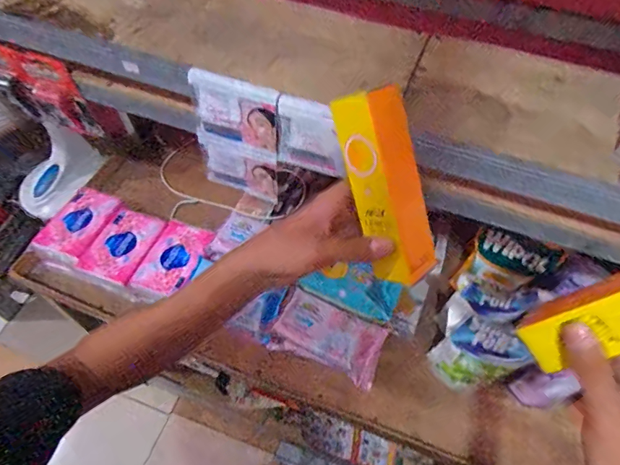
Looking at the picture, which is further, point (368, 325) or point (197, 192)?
point (197, 192)

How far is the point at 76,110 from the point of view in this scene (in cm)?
62.5

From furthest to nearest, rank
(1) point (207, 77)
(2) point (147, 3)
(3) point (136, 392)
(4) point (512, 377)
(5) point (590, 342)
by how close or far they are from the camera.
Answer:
(3) point (136, 392) → (4) point (512, 377) → (2) point (147, 3) → (1) point (207, 77) → (5) point (590, 342)

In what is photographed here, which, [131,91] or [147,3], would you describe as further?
[147,3]

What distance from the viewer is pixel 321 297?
28.23 inches

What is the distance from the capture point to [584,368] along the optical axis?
0.925 feet

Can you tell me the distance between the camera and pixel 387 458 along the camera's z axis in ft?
3.469

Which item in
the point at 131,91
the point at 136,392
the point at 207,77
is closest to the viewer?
the point at 207,77

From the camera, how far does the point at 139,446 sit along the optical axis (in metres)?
1.410

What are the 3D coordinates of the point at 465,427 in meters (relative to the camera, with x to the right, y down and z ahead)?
(0.287, 0.361, 0.739)

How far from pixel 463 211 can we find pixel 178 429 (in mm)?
1376

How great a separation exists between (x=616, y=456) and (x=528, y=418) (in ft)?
1.639

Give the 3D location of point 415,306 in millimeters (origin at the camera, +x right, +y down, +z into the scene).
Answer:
(217, 152, 821)

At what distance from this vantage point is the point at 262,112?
454 mm

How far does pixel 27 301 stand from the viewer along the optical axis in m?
1.685

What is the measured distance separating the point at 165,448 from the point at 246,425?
29.7 centimetres

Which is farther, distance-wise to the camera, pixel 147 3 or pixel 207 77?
pixel 147 3

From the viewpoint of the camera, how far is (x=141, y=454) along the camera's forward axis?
1.402 m

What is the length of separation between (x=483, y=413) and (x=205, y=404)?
3.469ft

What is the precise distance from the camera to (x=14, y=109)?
93.1 cm

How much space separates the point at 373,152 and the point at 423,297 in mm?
597

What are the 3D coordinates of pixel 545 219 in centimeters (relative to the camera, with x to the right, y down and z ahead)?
(26.3, -1.4, 44.7)

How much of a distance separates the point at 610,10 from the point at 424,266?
2.088 feet
